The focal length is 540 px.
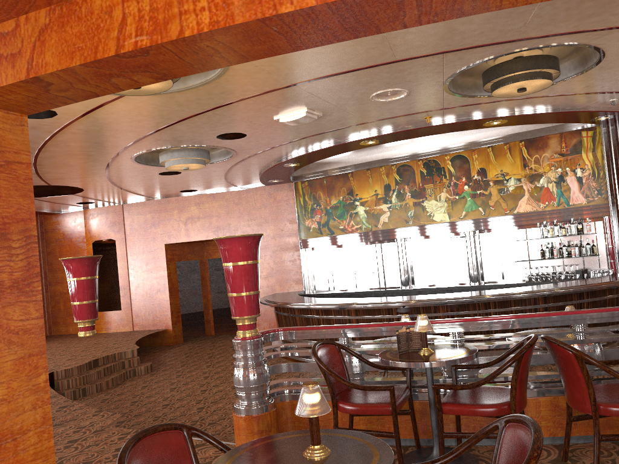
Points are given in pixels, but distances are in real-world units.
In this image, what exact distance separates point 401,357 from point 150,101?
387 centimetres

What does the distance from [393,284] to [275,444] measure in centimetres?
954

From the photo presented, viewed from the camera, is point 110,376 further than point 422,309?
Yes

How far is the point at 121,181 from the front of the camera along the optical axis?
1035cm

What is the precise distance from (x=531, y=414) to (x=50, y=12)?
11.8 ft

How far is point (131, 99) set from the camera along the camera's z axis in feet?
18.2

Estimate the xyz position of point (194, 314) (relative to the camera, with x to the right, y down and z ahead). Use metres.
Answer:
(-4.58, 2.99, 21.34)

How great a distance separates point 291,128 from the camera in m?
7.45

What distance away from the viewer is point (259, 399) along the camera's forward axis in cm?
394

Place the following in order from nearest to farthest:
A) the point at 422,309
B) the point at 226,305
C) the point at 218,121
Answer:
the point at 218,121 < the point at 422,309 < the point at 226,305

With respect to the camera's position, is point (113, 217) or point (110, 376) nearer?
point (110, 376)

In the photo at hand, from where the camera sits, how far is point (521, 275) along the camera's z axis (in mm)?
10003

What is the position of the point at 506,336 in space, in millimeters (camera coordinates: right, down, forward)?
(1368, 673, 3727)

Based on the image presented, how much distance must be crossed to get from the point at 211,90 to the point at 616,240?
7.16 m

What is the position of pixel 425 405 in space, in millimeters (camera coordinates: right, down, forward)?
(828, 1180, 3815)

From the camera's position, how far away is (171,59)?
1616 millimetres

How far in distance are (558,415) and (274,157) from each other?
6.81 metres

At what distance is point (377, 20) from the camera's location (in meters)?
1.48

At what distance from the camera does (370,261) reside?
11.6m

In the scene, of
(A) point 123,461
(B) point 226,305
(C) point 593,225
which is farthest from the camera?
(B) point 226,305

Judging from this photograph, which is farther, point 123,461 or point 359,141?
point 359,141

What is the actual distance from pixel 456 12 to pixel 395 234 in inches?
382

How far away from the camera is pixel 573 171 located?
9314 millimetres
